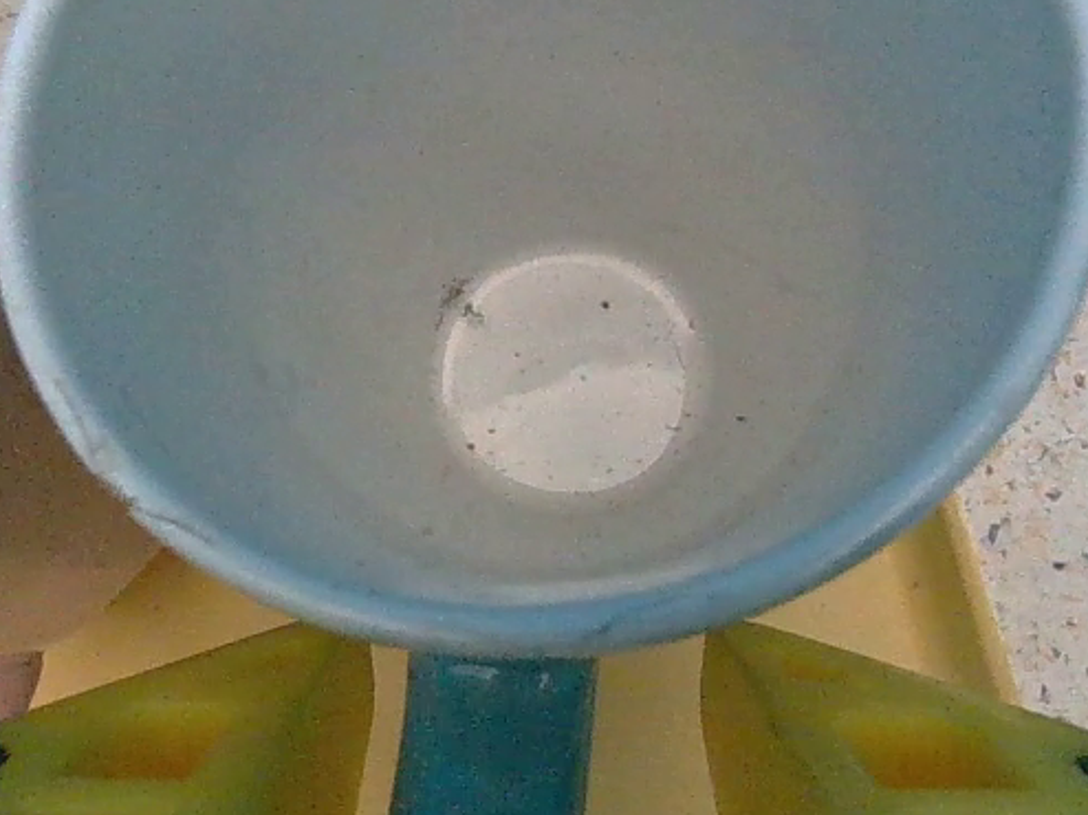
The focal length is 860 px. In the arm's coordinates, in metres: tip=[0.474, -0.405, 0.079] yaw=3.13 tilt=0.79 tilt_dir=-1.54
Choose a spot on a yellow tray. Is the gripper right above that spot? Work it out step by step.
Yellow tray: pixel (910, 606)
Going straight down, the gripper lands at: (533, 666)
Offset right in the picture ≈ 0.061 m
Offset up in the picture ≈ 0.008 m
Picture right, in the arm's axes = (cos(yaw), sin(yaw)) = (cos(3.13), sin(3.13)) = (-1.000, 0.012)
Picture up, in the arm's axes = (-sin(yaw), cos(yaw)) = (-0.012, -1.000)
Move = offset right × picture right + offset up × picture up = 0.061 × (-1.000, 0.012) + 0.008 × (-0.012, -1.000) = (-0.061, -0.007) m
Goal = tip + move = (0.474, -0.405) + (-0.061, -0.007) = (0.413, -0.412) m
Distance to move = √((-0.061)² + (-0.007)²) = 0.061 m
Lined up (within 0.02 m)? 0.061 ≥ 0.02, so no
